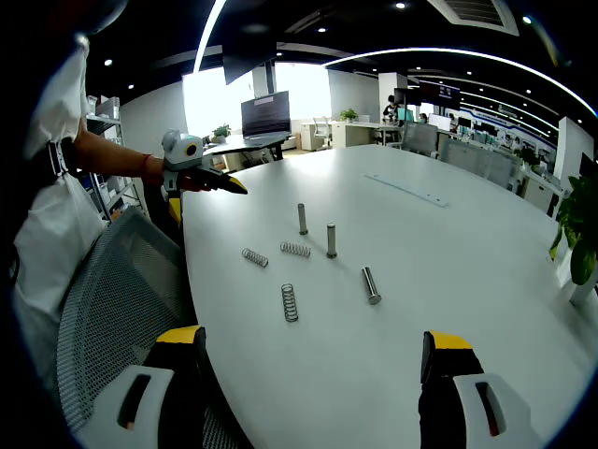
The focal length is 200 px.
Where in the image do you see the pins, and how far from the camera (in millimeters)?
(332, 239), 288 millimeters

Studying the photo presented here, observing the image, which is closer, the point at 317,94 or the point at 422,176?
the point at 422,176

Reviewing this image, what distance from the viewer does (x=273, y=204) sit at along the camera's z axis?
48.2cm

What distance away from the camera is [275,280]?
277 mm

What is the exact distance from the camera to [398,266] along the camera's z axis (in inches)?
10.98

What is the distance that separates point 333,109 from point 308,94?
0.828 metres

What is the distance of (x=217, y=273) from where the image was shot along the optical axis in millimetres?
294

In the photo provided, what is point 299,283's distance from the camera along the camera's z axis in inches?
10.59

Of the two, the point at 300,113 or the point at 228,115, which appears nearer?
the point at 228,115

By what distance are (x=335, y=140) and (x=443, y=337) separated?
421.8cm

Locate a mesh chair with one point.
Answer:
(113, 310)

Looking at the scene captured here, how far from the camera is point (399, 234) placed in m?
0.344

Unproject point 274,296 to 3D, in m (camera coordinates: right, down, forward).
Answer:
(-0.047, 0.078, 0.252)

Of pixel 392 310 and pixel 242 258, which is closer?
pixel 392 310

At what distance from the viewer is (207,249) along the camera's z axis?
349 mm

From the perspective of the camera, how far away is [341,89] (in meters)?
4.240

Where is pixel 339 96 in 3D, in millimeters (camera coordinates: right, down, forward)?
(818, -3854, 4340)

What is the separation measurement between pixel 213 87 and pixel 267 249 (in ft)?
14.757

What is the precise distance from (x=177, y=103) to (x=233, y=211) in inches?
165.12
